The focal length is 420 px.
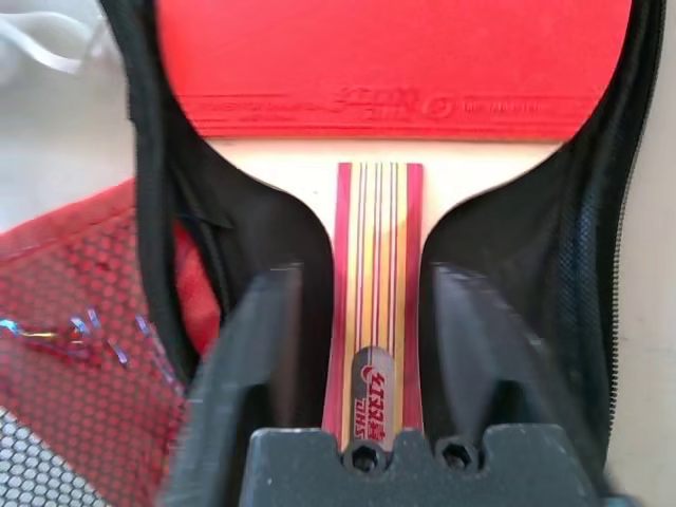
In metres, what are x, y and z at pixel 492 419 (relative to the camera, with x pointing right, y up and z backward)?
(0.025, -0.026, -0.063)

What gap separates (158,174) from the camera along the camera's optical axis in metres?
0.133

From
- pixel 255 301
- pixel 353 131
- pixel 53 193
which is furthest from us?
pixel 53 193

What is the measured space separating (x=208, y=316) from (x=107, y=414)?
0.169 feet

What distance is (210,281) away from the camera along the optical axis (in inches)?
5.84

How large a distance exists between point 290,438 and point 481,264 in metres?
0.076

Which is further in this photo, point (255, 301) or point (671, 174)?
point (671, 174)

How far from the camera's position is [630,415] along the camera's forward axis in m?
0.140

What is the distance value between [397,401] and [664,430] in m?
0.108

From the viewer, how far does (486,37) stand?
108mm

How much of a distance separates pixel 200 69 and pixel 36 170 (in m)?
0.110

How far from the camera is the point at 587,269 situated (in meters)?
0.142

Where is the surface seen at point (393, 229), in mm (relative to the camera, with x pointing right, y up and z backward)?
(15, 6, -103)

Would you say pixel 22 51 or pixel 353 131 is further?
pixel 22 51

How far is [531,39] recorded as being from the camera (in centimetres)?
10.8

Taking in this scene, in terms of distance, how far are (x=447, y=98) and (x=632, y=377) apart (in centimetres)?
11.6

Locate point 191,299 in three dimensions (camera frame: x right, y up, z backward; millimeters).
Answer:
(-50, -16, -148)

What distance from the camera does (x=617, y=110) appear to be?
148 millimetres

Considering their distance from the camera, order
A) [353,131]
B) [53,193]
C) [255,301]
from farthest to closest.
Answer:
1. [53,193]
2. [353,131]
3. [255,301]

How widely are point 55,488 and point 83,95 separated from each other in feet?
0.508

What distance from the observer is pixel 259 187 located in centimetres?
11.5

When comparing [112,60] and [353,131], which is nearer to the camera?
[353,131]

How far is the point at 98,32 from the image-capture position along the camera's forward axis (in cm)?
17.2
